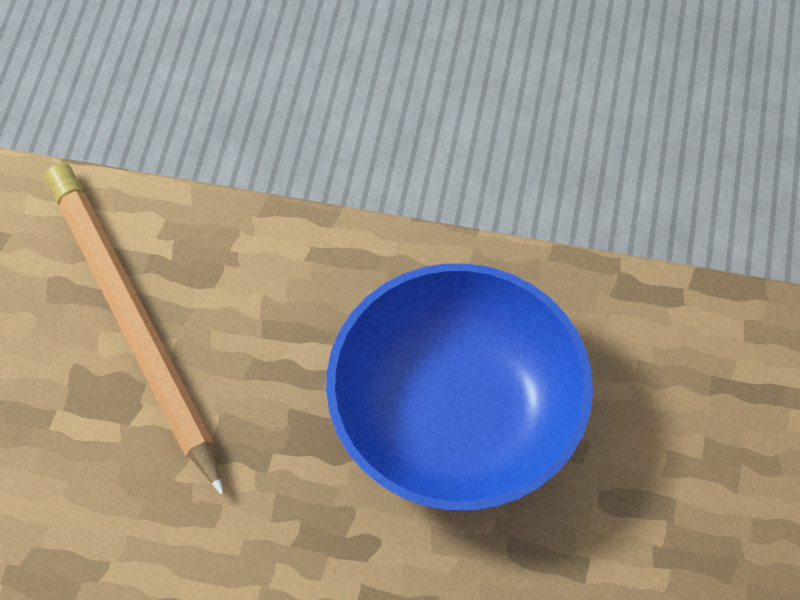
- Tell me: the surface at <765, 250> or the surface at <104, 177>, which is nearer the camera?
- The surface at <104, 177> is the nearer one.
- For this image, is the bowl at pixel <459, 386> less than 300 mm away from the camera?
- nope
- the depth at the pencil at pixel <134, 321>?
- 492 mm or so.
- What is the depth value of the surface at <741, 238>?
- It's about 1550 mm away.
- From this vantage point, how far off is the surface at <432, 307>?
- Somewhere near 490 mm.
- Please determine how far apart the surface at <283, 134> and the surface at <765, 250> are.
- Best guess: 565 mm.
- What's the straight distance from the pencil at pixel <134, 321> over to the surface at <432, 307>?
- Around 106 mm, point to point.
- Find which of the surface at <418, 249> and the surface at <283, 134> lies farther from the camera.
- Looks like the surface at <283, 134>.
